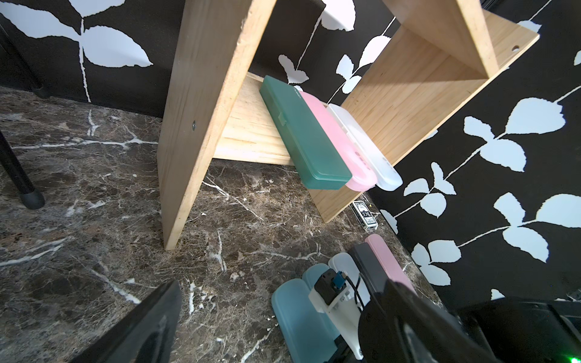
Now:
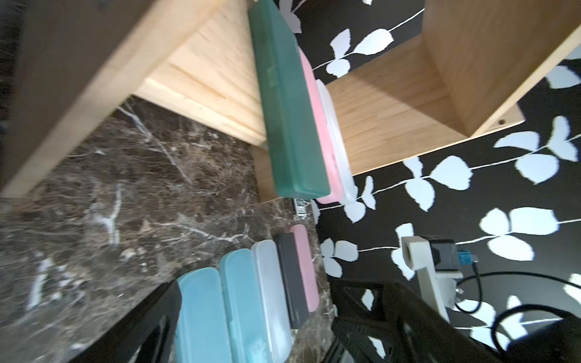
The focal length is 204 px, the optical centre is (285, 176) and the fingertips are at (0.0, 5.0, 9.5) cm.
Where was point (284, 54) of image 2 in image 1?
[287, 102]
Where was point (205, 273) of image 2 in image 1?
[291, 285]
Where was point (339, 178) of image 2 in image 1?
[370, 166]
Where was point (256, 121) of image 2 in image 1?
[280, 148]
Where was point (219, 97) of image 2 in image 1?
[252, 143]
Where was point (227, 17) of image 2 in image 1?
[247, 101]
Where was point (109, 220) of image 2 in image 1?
[218, 255]
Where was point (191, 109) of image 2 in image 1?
[239, 155]
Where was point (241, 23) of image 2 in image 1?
[257, 100]
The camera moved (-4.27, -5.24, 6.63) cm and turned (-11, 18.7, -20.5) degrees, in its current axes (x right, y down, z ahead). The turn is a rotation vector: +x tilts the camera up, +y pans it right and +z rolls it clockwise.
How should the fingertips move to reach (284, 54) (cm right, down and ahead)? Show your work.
Match in image 1: (287, 102)
Lens distortion: small, but non-square pixels can throw off triangulation
Depth by eye ≈ 20.5 cm
Right of the camera ≈ -0.1 cm
Down from the camera ≈ -11.5 cm
Offset = (right, down, depth) - fingertips = (-0.1, -11.5, 20.5) - (0.0, 5.0, 9.5) = (-0.1, -16.5, 11.0) cm
Between the fingers? no
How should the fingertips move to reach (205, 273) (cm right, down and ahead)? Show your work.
Match in image 1: (291, 285)
Lens distortion: small
Corrected for the turn = (291, 285) rotated by (11, -18.7, 20.5) degrees = (194, 229)
Disparity in y = 229 - 273 = -44 px
Pixels from centre = 229 - 176 = 53 px
Depth = (focal length · move down - pixels from centre · move ahead) / disparity = (204 · (-5.24) - 53 · 6.63) / (-44) = (-1068.96 - 351.39) / (-44) = -1420.35 / (-44) = 32.3 cm
Right of the camera ≈ -12.7 cm
Down from the camera ≈ 14.4 cm
Offset = (right, down, depth) - fingertips = (-12.7, 14.4, 32.3) - (0.0, 5.0, 9.5) = (-12.7, 9.4, 22.8) cm
Between the fingers? no
